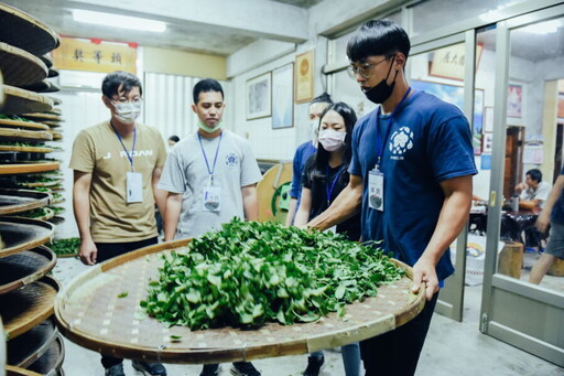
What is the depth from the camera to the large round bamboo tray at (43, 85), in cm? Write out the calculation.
Opposite edges: (22, 87), (58, 87)
Physical size across the view: about 16.1 cm
Size in the image = 58 - 22 = 36 px
Focal length: about 410 px
Distance from the camera = focal length * physical size / size in the image = 410 * 16.1 / 36 = 183.4 cm
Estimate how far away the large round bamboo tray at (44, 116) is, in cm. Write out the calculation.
Opposite edges: (21, 115), (62, 118)
Physical size across the view: about 23.0 cm
Size in the image = sqrt((62 - 21)^2 + (118 - 115)^2) = 41 px
Distance from the camera = focal length * physical size / size in the image = 410 * 23.0 / 41 = 230.0 cm
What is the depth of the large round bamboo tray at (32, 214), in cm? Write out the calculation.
Opposite edges: (11, 215), (54, 215)
Physical size across the view: about 22.9 cm
Size in the image = 54 - 11 = 43 px
Distance from the camera = focal length * physical size / size in the image = 410 * 22.9 / 43 = 218.3 cm
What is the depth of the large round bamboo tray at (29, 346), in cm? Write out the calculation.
Opposite edges: (7, 359), (57, 333)
Physical size across the view: about 20.3 cm
Size in the image = sqrt((57 - 7)^2 + (359 - 333)^2) = 56 px
Distance from the camera = focal length * physical size / size in the image = 410 * 20.3 / 56 = 148.6 cm
